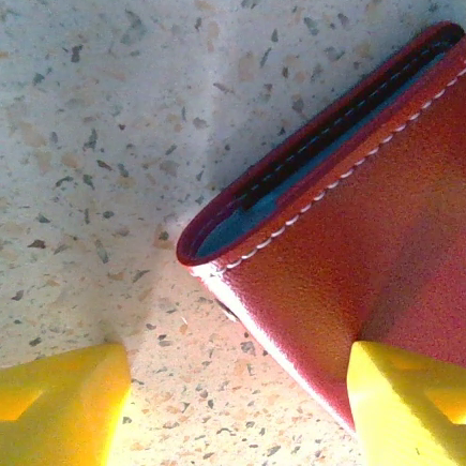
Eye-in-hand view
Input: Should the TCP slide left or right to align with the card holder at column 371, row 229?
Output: Right.
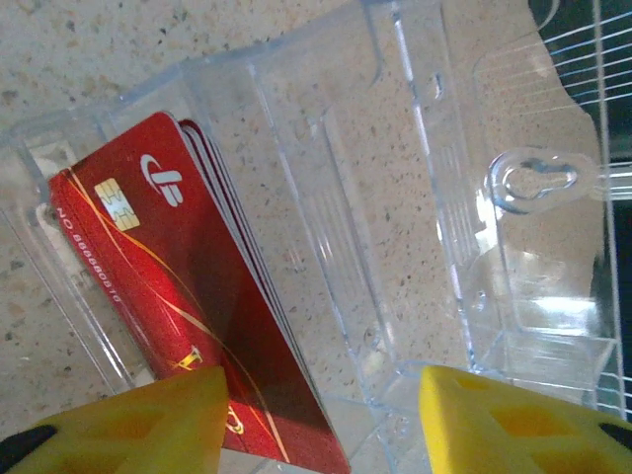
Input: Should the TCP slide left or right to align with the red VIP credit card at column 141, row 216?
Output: Left.
